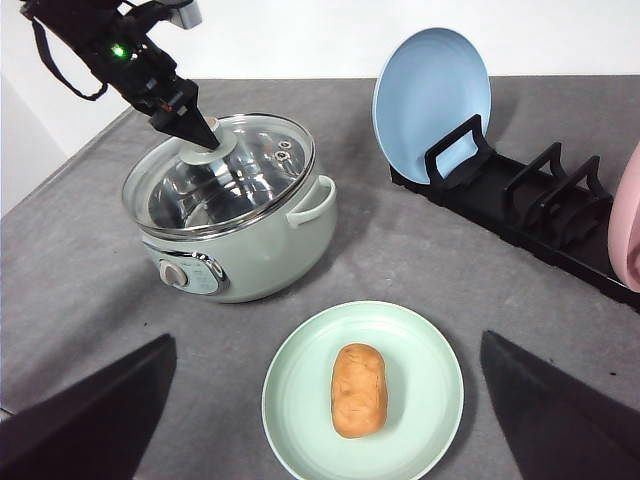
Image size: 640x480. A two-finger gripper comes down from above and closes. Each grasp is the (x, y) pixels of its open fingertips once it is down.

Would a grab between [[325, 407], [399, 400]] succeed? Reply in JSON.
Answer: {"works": true}

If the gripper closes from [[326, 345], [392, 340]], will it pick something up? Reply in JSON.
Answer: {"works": false, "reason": "slips"}

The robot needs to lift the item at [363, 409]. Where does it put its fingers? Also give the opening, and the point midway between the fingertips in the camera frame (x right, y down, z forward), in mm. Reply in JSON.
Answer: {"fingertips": [[325, 395], [398, 390]], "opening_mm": 72, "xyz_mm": [32, 151, 443]}

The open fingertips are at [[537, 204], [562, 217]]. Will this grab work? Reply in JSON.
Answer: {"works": true}

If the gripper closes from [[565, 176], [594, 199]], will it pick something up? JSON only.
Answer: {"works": true}

